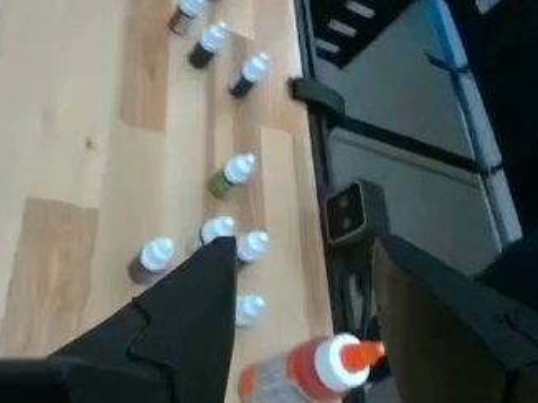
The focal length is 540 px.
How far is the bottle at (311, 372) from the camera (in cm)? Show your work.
True size: about 3.2 cm
Edge pixels: (303, 344), (321, 402)
Size in the image = sqrt((321 - 303)^2 + (402 - 344)^2) = 61 px
Depth = focal length * true size / size in the image = 540 * 3.2 / 61 = 28.3 cm
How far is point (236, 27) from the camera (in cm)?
52.4
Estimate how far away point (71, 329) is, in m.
0.314
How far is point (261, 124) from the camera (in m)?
0.477
